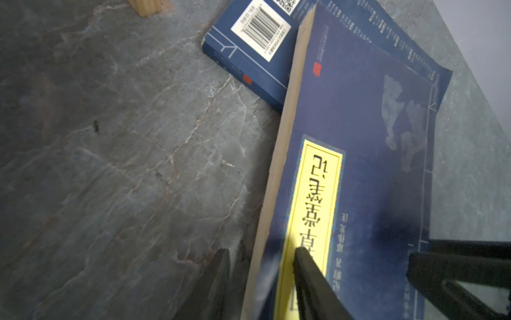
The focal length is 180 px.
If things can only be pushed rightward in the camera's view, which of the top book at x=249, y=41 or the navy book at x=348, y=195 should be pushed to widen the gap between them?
The navy book.
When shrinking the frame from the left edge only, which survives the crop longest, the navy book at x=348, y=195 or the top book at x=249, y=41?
The navy book.
